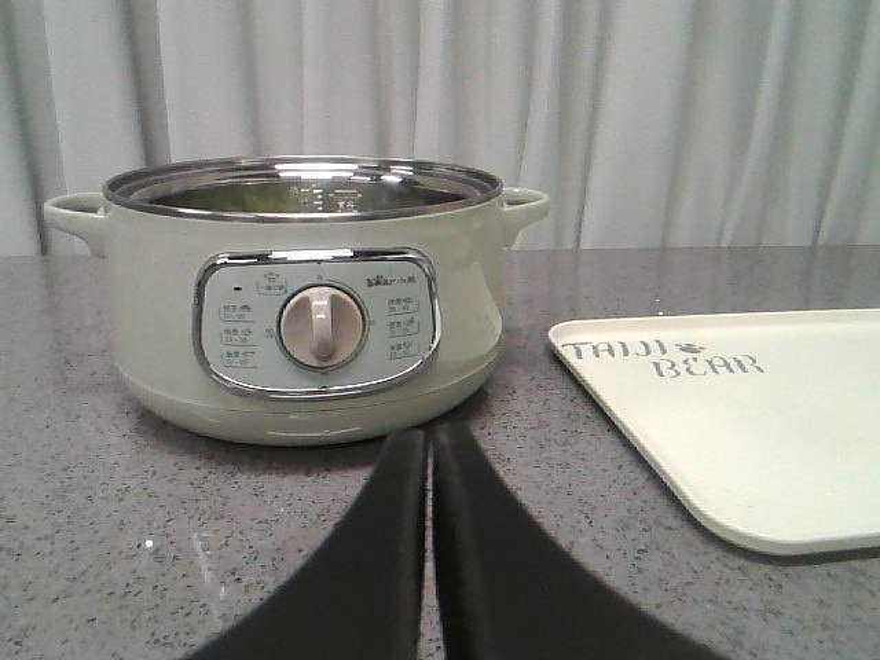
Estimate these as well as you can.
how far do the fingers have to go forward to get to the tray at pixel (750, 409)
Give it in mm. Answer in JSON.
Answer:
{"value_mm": 264}
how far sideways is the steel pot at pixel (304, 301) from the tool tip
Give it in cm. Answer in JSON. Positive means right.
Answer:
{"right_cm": -5.3}
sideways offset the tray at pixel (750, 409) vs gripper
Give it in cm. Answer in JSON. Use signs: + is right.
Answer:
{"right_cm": 20.4}
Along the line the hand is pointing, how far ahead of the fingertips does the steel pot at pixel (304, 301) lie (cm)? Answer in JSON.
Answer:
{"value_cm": 19.3}
